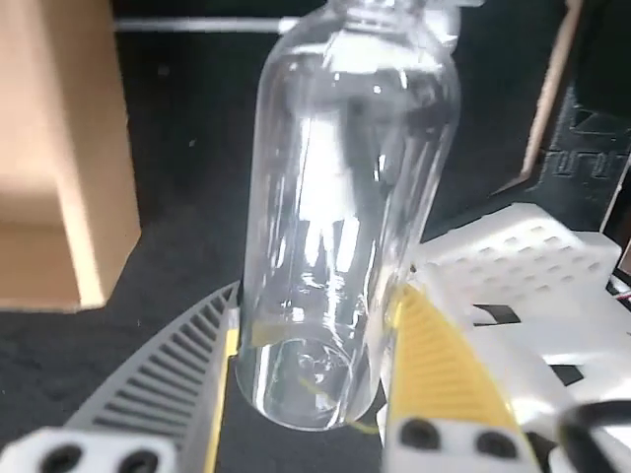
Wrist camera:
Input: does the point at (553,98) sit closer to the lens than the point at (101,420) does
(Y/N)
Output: N
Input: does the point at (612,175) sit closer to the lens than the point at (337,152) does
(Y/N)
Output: N
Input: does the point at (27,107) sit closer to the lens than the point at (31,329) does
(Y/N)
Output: Y
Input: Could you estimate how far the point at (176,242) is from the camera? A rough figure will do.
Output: 21 cm
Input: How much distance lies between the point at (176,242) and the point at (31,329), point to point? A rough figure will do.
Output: 10 cm
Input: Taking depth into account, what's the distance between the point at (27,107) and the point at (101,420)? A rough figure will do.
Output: 15 cm
